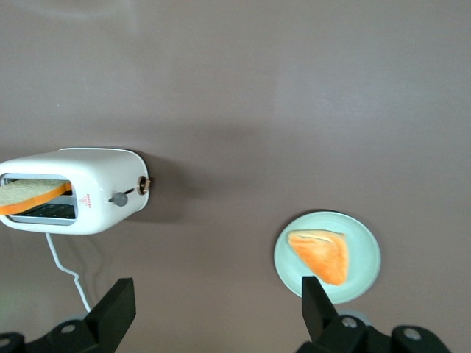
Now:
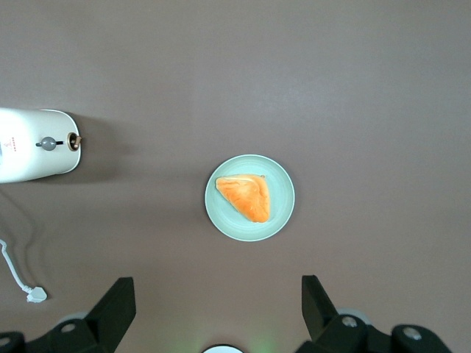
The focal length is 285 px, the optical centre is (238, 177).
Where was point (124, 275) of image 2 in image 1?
[184, 315]
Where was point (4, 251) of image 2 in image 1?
[76, 280]
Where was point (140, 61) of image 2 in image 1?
[214, 101]
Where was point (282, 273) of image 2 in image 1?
hidden
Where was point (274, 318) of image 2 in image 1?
out of view
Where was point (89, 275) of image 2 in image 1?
[151, 310]
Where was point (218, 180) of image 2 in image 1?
[291, 235]
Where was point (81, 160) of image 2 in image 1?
[149, 200]
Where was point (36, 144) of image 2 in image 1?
[108, 200]
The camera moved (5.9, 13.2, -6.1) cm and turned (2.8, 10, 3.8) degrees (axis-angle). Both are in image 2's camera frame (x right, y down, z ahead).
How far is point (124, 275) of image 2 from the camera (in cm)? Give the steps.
In image 1: (184, 315)
Lens distortion: small
Without the rotation = (184, 315) rotated by (-2.8, -10, -3.8) degrees = (139, 345)
Parallax in y = 345 - 275 = 70 px
Pixels from centre = 345 - 177 = 168 px
Depth = (focal length * move down - pixels from centre * move ahead) / parallax = (285 * 13.2 - 168 * (-6.1)) / 70 = (3762 - (-1024.8)) / 70 = 4786.8 / 70 = 68.4 cm
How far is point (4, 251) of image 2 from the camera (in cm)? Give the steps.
In image 1: (76, 280)
Lens distortion: small
Without the rotation = (76, 280) rotated by (-2.8, -10, -3.8) degrees = (7, 325)
Parallax in y = 325 - 251 = 74 px
Pixels from centre = 325 - 177 = 148 px
Depth = (focal length * move down - pixels from centre * move ahead) / parallax = (285 * 13.2 - 148 * (-6.1)) / 74 = (3762 - (-902.8)) / 74 = 4664.8 / 74 = 63.0 cm
